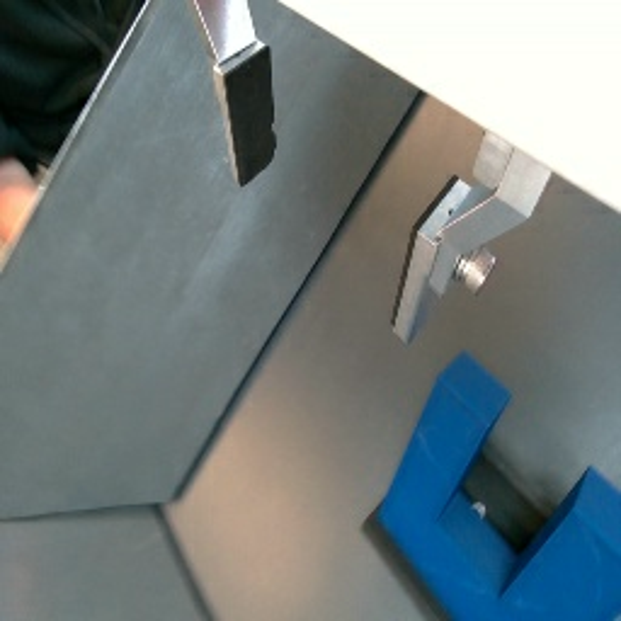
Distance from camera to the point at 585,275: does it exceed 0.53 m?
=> nope
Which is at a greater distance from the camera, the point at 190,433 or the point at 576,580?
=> The point at 190,433 lies farther out.
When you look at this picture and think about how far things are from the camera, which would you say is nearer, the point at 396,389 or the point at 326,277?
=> The point at 396,389 is closer to the camera.
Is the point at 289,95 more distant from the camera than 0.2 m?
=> yep
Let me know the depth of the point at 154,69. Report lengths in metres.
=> Somewhere near 0.310 m.
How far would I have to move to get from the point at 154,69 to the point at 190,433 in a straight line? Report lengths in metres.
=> Estimated: 0.239 m.
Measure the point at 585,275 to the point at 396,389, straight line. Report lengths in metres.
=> My estimate is 0.143 m.
